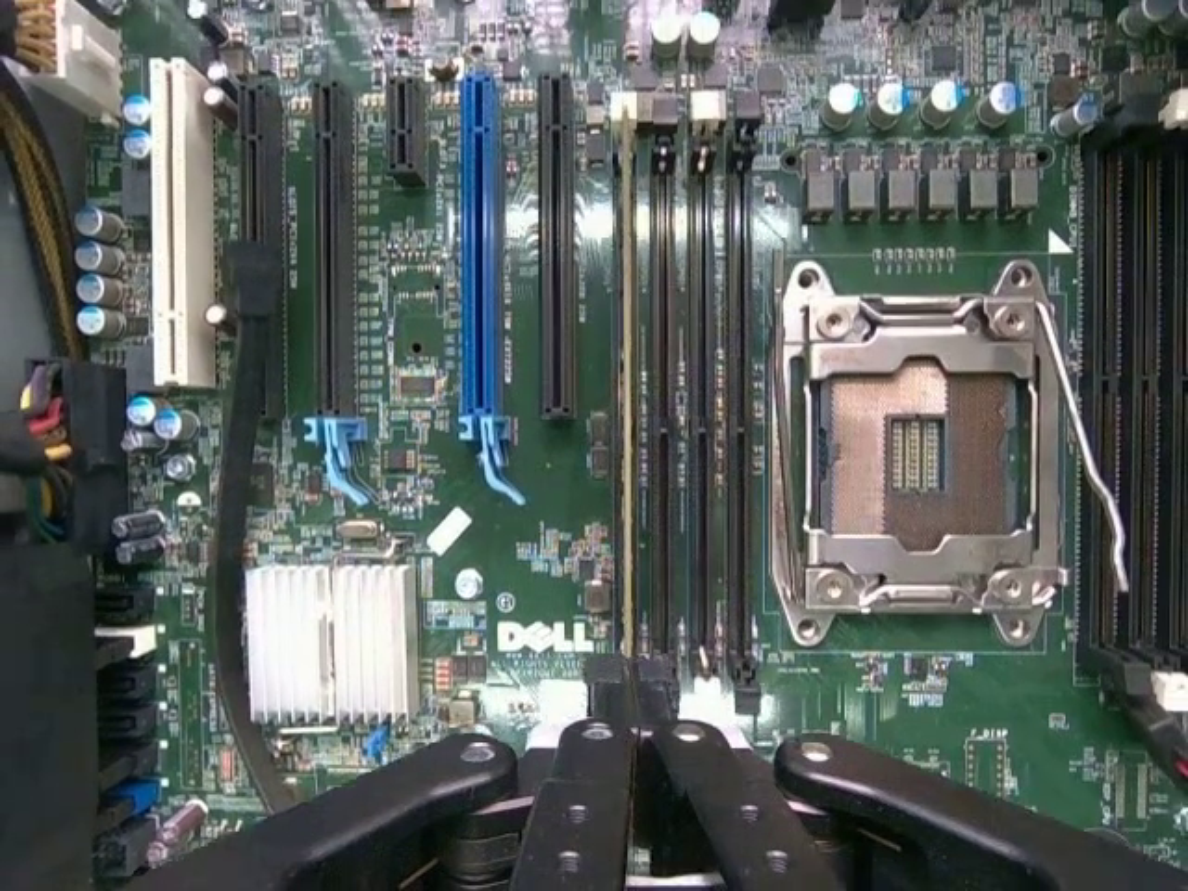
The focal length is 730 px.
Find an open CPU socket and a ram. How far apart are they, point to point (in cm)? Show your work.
Open CPU socket: at (923, 455), depth ≈ 19.4 cm
Ram: at (626, 372), depth ≈ 19.6 cm
Offset across the image ≈ 8.2 cm
Depth offset = 19.6 − 19.4 = 0.2 cm
Straight-line distance = √(offset across the image² + depth offset²) = √(8.2² + 0.2²) = 8.2 cm
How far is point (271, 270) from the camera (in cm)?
18.5
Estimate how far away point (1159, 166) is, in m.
0.188
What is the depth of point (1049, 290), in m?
0.194
